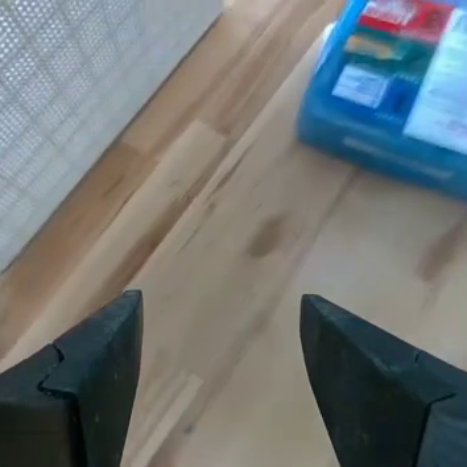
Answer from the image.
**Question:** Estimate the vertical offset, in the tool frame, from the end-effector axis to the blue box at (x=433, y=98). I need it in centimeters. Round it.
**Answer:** In the end effector's frame, the vertical correction needed to align with the blue box at (x=433, y=98) is 5cm up.

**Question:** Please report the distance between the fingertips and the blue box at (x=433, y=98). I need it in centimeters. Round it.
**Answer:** The separation between the fingertips and the blue box at (x=433, y=98) measures 26cm.

